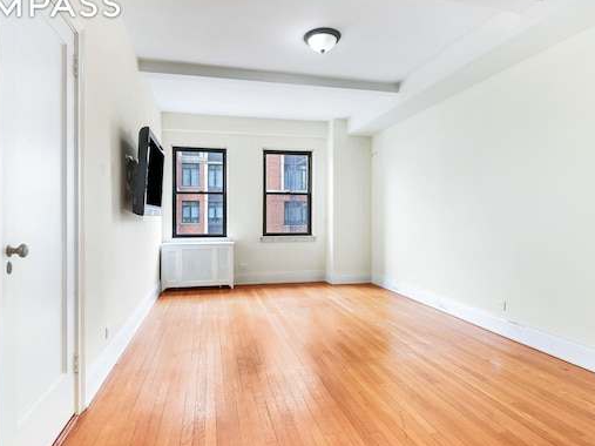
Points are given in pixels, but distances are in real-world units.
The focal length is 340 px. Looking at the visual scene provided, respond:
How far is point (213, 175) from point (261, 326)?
3.15 m

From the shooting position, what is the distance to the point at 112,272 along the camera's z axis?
2.62 metres

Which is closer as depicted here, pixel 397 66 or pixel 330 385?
pixel 330 385

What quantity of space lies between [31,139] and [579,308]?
3.78 meters

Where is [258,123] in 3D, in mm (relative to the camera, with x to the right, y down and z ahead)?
(-683, -1724, 5924)

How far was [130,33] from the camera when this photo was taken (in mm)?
3109

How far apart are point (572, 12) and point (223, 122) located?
15.0 ft

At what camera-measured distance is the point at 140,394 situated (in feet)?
7.22

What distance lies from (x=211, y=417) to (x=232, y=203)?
166 inches

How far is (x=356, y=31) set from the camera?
125 inches

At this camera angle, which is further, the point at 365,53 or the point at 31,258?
the point at 365,53

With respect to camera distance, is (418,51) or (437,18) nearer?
(437,18)

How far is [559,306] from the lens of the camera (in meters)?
2.95

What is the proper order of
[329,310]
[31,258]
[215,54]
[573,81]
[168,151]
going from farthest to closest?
[168,151]
[329,310]
[215,54]
[573,81]
[31,258]

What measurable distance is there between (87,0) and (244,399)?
2.70 metres

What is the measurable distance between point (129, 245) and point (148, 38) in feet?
6.51

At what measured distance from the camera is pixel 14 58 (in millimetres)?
1325

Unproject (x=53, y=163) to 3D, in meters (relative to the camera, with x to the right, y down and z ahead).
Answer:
(-1.23, -0.30, 1.68)

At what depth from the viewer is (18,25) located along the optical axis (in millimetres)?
1349

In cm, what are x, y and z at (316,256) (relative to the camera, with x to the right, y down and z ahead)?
(33, 60, 626)

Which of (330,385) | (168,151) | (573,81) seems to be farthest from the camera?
(168,151)

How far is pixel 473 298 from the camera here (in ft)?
12.7

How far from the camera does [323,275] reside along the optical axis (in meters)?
6.26
